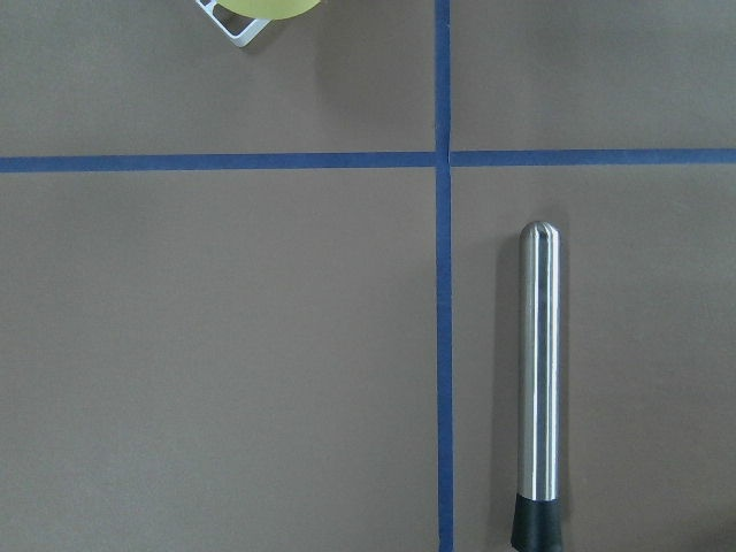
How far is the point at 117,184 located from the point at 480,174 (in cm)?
23.2

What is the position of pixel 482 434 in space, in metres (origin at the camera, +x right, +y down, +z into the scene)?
(0.075, 0.102, 0.351)

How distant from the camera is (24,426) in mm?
348

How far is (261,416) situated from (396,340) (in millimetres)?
101

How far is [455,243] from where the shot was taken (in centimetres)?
34.5

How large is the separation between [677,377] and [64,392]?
1.314ft

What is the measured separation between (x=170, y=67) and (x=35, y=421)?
24.5cm

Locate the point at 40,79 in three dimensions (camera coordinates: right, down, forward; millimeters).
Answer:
(-208, -126, 338)

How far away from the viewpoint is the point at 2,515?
0.350m

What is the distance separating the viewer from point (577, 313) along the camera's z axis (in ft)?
1.142

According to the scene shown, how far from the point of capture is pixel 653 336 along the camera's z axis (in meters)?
0.349

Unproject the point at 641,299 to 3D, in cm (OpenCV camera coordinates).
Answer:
(17.7, 1.3, 34.8)

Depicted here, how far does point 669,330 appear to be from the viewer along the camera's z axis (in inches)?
13.75

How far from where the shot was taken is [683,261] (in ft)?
1.139

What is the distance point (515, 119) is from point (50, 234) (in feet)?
1.008

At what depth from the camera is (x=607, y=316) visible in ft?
1.143

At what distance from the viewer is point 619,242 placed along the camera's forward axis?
34.6cm

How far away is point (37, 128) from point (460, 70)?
27.2 cm
